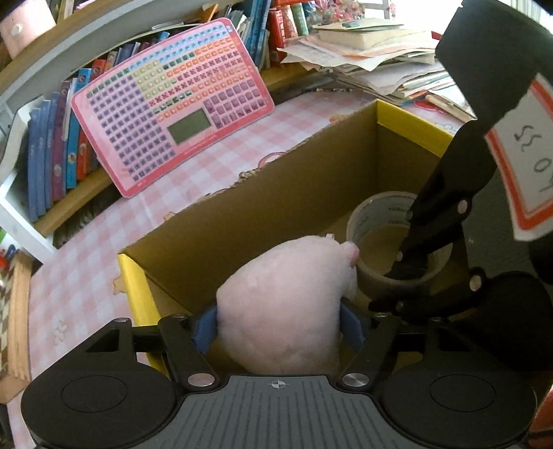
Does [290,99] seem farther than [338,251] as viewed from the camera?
Yes

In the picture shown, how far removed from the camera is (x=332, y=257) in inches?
5.79

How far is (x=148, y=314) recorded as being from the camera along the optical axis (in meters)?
0.133

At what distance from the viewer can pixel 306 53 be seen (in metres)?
0.433

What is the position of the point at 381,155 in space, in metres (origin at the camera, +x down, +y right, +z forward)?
(-0.069, 0.103, 0.241)

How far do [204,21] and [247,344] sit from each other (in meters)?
0.537

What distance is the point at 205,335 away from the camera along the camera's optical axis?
0.110 meters

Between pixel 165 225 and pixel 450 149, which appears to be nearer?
pixel 450 149

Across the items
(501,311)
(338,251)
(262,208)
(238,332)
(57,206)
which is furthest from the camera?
(57,206)

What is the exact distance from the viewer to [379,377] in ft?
0.197

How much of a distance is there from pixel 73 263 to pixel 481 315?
503 mm

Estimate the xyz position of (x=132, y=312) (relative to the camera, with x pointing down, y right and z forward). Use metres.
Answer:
(0.047, -0.079, 0.123)

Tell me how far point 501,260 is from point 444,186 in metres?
0.060

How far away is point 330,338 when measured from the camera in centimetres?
12.2

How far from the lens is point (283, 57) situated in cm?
51.6

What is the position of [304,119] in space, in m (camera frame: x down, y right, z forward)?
(-0.184, 0.049, 0.436)

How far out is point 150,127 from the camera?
1.278 feet

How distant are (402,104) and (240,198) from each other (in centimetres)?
39.7

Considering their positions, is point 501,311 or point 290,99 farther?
point 290,99

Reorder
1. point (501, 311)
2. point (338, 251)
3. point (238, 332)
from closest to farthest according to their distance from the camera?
point (501, 311)
point (238, 332)
point (338, 251)

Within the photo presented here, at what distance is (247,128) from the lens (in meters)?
0.453

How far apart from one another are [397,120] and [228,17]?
438 mm

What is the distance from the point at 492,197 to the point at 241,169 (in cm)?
33.1
